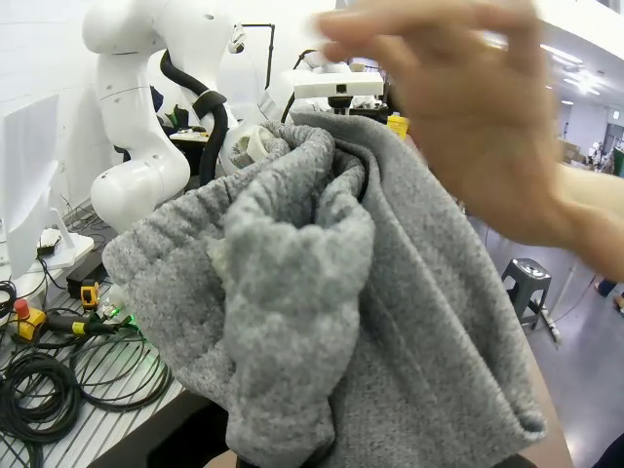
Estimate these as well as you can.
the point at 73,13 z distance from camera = 83.5 inches
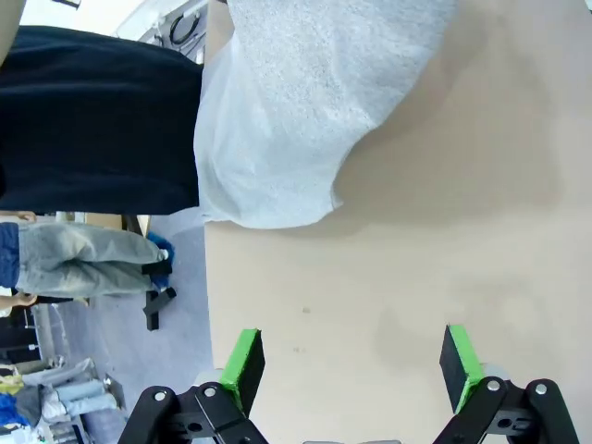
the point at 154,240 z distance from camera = 83.3 inches
